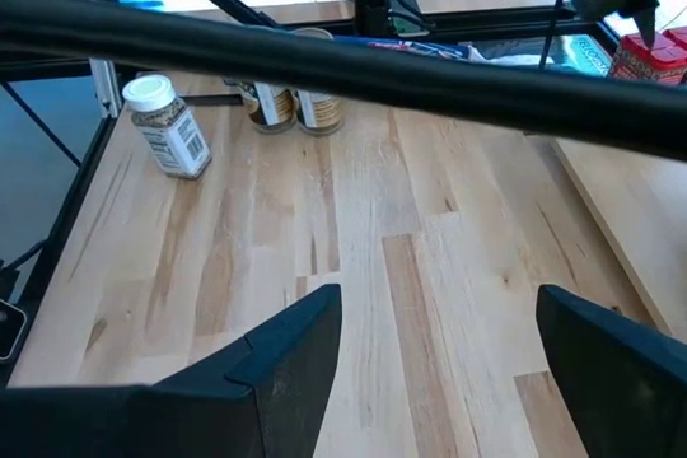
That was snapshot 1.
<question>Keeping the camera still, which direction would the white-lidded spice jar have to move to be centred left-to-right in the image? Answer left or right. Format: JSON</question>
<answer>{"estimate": "right"}</answer>
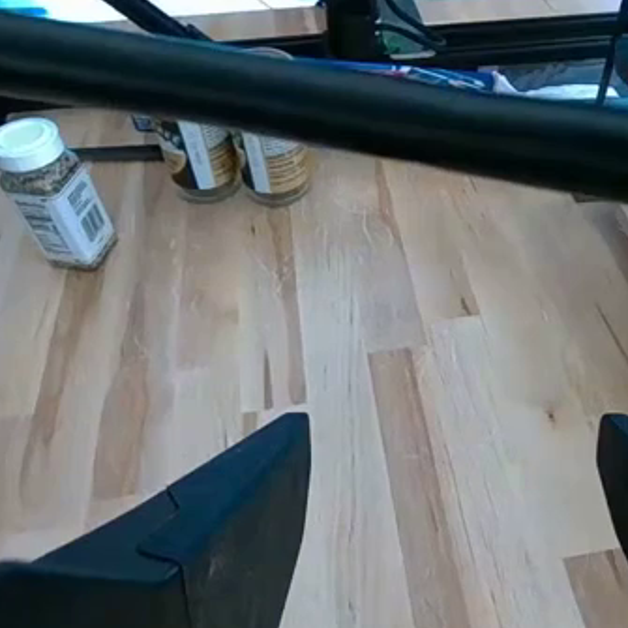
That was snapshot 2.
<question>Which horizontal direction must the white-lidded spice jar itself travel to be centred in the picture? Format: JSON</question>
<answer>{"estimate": "right"}</answer>
